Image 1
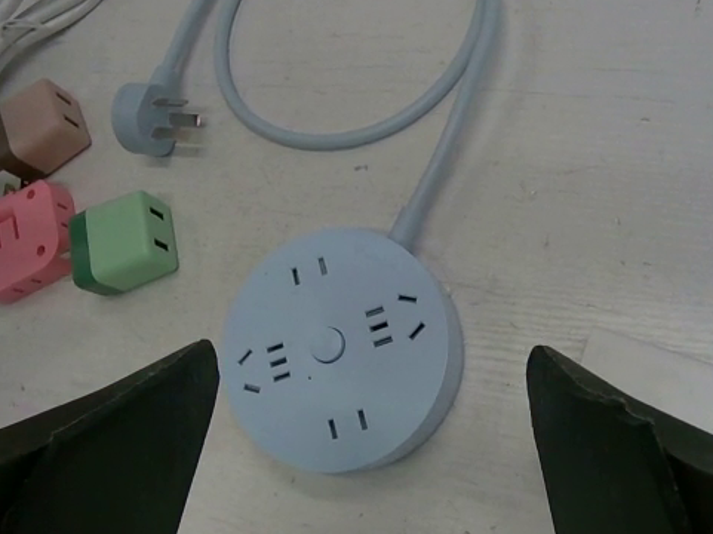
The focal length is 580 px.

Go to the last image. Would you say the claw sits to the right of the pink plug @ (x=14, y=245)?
yes
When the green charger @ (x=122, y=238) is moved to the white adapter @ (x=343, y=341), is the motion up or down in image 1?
down
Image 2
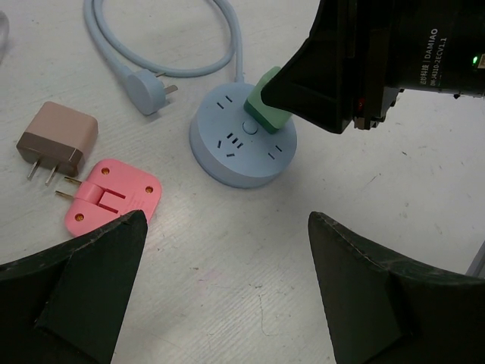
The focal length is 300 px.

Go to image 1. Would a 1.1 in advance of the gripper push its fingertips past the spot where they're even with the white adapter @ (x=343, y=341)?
no
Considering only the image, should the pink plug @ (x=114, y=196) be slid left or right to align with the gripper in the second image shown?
right
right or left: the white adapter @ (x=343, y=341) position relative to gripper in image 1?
left
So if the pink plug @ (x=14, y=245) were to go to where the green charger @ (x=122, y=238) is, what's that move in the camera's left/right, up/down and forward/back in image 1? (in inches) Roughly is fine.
right 3 in, up 0 in and back 1 in
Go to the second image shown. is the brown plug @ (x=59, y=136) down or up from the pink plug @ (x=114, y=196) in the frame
up
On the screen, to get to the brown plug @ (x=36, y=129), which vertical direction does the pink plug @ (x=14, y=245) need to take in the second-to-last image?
up
